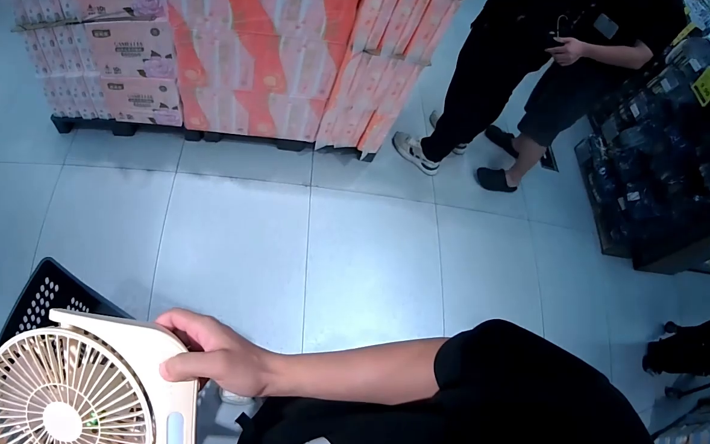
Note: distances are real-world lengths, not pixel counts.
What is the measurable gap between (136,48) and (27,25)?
20.56 inches

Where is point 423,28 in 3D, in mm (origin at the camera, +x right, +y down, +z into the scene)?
(221, -606, 1037)

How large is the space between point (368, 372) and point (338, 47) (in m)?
1.102

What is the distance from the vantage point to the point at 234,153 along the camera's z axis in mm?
1665

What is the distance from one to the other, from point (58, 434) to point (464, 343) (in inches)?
15.18

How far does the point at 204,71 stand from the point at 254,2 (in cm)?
35.9

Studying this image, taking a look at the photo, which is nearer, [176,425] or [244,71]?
[176,425]

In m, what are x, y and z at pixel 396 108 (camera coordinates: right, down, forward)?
(0.167, -0.449, 1.418)

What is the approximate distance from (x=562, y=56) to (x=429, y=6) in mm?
509

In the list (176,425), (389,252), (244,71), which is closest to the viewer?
(176,425)

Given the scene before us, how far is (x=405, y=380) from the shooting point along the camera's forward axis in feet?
1.074

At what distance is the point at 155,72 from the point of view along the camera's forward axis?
120.9 centimetres

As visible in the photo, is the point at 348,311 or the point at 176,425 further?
the point at 348,311

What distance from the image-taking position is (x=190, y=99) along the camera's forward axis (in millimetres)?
1331

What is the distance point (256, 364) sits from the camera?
0.290 m

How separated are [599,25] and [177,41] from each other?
1.631 m

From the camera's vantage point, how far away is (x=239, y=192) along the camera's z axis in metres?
1.571

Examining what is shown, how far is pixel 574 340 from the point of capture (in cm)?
182.3

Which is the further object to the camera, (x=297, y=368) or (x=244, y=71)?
(x=244, y=71)

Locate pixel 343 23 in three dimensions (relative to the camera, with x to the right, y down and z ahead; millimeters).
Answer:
(-27, -620, 1043)

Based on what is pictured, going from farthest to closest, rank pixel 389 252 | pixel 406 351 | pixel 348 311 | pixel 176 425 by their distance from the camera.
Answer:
pixel 389 252
pixel 348 311
pixel 406 351
pixel 176 425

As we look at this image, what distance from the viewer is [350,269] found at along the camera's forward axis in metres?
1.575

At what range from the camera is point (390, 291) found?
158.2cm
